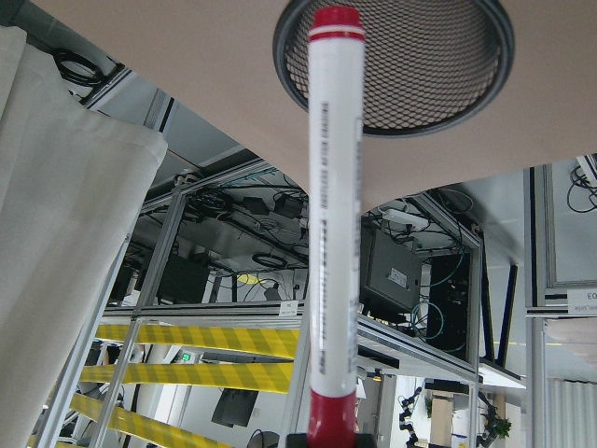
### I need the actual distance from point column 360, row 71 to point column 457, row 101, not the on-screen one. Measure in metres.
0.087 metres

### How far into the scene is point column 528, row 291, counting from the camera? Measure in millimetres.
890 millimetres

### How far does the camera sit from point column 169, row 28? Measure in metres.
0.316 metres

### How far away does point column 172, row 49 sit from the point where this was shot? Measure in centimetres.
33.5 centimetres

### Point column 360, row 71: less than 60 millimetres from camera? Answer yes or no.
no

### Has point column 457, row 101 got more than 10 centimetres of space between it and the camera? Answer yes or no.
yes

